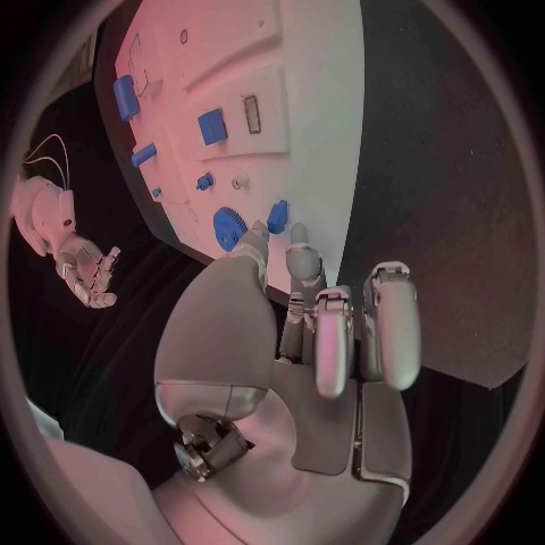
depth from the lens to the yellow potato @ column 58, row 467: No yellow potato in view
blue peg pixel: column 276, row 217
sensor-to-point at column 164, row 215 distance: 33.8 cm
